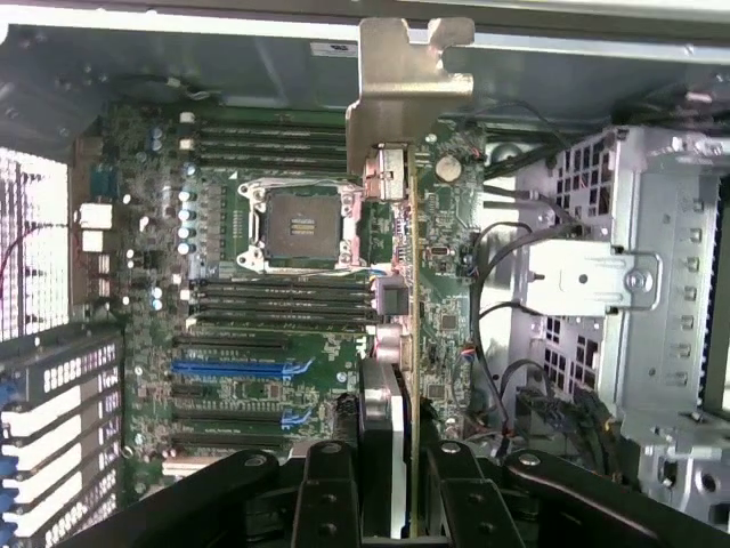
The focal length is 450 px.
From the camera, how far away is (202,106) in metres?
0.342

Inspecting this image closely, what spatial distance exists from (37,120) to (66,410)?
0.182 metres

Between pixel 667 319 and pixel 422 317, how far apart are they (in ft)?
0.554

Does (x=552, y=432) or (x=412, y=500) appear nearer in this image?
(x=412, y=500)

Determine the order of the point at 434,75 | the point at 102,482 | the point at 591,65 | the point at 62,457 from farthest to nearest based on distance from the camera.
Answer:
the point at 102,482, the point at 62,457, the point at 591,65, the point at 434,75

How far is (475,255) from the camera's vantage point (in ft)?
1.173

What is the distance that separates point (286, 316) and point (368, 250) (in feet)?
0.277

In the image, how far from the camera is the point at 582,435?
0.963ft

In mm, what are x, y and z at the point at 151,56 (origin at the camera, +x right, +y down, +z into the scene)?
(-119, -124, 248)

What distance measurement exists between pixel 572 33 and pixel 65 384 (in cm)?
35.3

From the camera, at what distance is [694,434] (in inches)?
10.76

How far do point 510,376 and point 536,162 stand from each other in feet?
0.585

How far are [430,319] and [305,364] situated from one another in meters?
0.108

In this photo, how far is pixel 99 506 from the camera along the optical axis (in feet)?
1.098

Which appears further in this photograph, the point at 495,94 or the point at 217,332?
the point at 217,332

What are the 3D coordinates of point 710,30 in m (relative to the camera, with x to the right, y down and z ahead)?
(0.164, -0.118, 0.212)

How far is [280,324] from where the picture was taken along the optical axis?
0.361 metres

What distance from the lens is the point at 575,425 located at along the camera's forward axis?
0.965 feet

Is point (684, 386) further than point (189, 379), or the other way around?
point (189, 379)

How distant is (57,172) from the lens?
11.91 inches

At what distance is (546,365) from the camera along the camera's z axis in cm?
37.0

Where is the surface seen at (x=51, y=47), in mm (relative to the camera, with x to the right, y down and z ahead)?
(-165, -122, 235)

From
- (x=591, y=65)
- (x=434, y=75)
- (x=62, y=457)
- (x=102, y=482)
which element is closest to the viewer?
(x=434, y=75)
